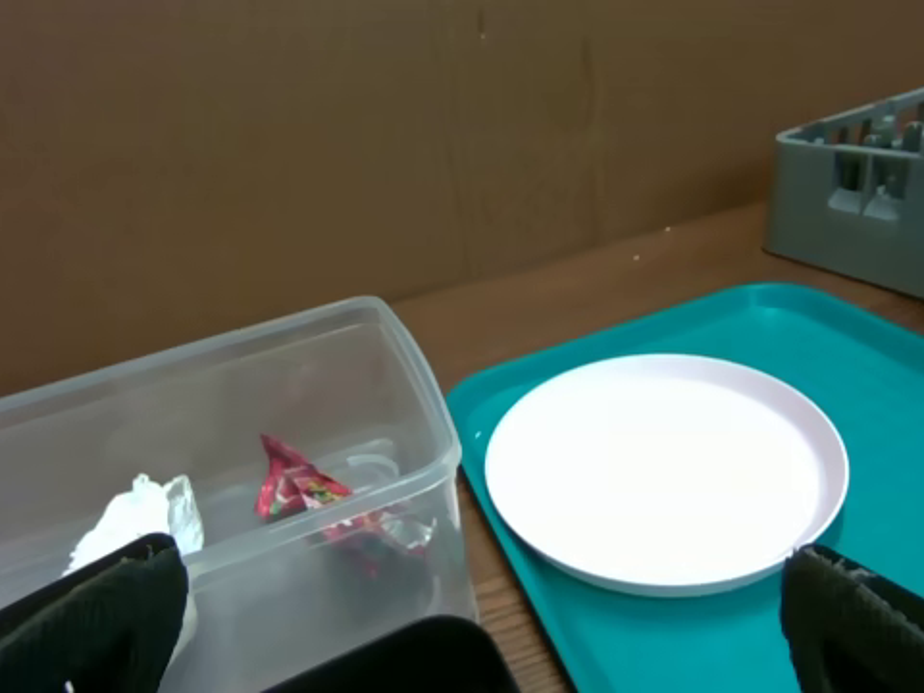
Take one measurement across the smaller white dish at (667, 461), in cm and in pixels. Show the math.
Physical span ≈ 18.0 cm
Edges: (486, 475), (847, 475)
Span in pixels = 847 - 486 = 361 px
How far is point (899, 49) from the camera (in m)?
0.680
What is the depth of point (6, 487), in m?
0.345
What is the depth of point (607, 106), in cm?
60.6
